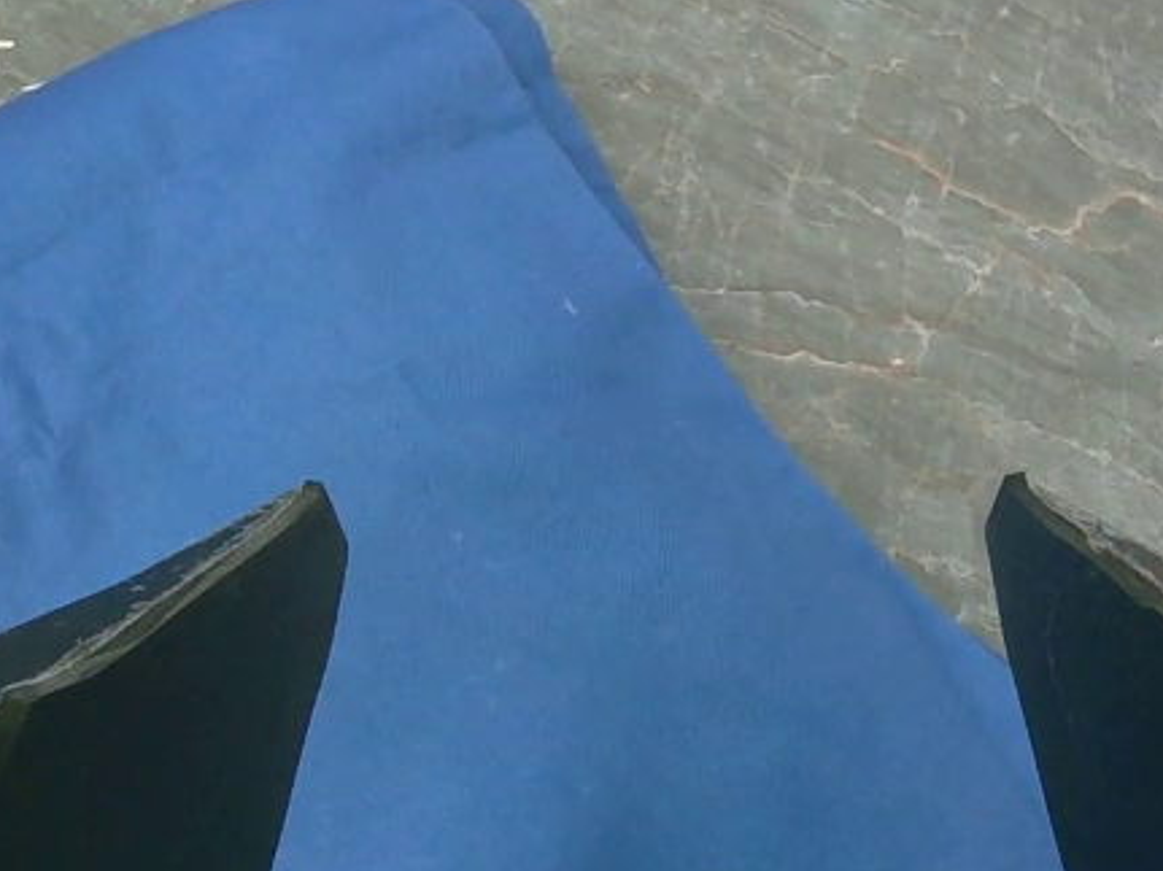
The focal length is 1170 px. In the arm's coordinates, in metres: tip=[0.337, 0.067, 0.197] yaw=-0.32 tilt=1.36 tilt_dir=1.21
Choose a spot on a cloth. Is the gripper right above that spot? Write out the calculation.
Cloth: at (263, 268)
Where the gripper would land: (555, 694)
Offset right in the picture ≈ -0.074 m
Offset up in the picture ≈ 0.092 m
Picture right, in the arm's axes = (cos(yaw), sin(yaw)) = (cos(-0.32), sin(-0.32)) = (0.949, -0.315)
Picture up, in the arm's axes = (-sin(yaw), cos(yaw)) = (0.315, 0.949)
Move = offset right × picture right + offset up × picture up = -0.074 × (0.949, -0.315) + 0.092 × (0.315, 0.949) = (-0.041, 0.111) m
Goal = tip + move = (0.337, 0.067) + (-0.041, 0.111) = (0.296, 0.178) m
Distance to move = √((-0.041)² + 0.111²) = 0.118 m
Lined up (within 0.02 m)? 0.118 ≥ 0.02, so no
